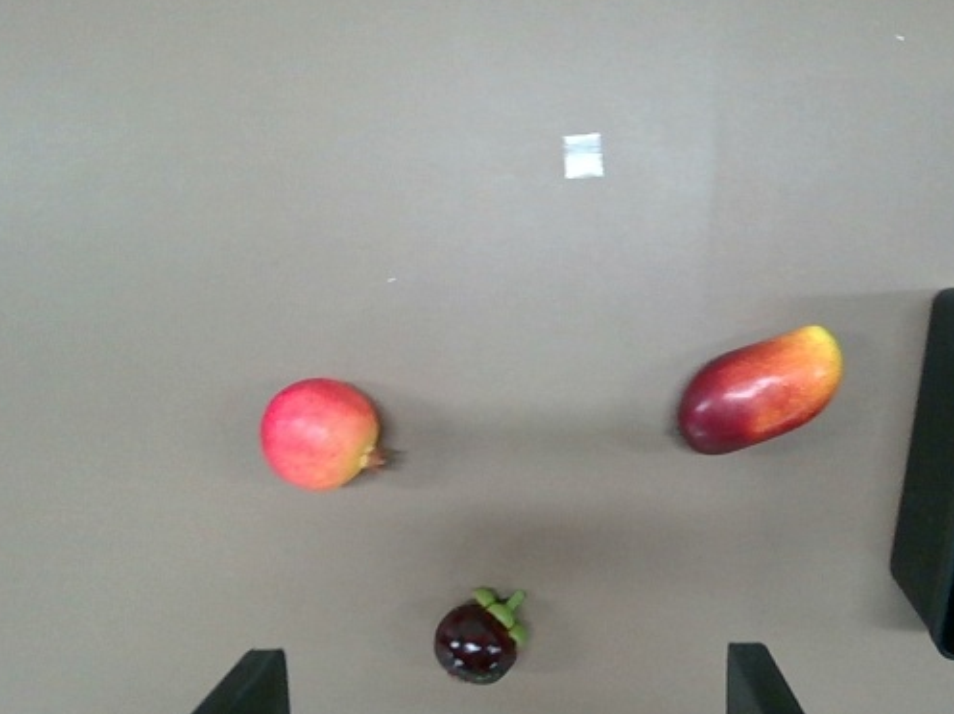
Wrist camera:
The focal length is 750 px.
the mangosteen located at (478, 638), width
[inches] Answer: Best guess: 2.5 in.
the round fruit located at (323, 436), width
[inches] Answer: Best guess: 3.2 in.
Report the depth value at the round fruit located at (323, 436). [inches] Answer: Looks like 19.4 in.
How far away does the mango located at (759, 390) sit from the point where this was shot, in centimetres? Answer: That's 48.5 cm.
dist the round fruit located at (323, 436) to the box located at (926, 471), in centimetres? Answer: Around 40.9 cm, point to point.
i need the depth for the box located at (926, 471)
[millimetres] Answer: Around 508 mm.
